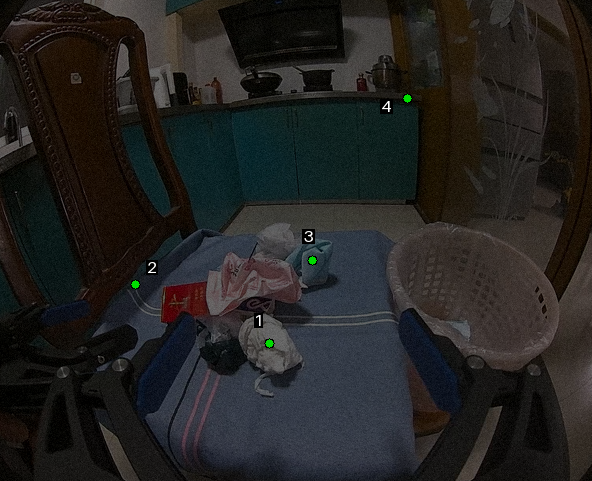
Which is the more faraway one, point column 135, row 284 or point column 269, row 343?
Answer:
Point column 135, row 284.
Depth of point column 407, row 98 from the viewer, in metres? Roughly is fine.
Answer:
Roughly 1.24 metres.
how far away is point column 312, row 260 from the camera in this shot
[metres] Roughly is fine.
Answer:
Roughly 0.33 metres.
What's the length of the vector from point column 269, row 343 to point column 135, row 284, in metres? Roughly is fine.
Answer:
Roughly 0.27 metres.
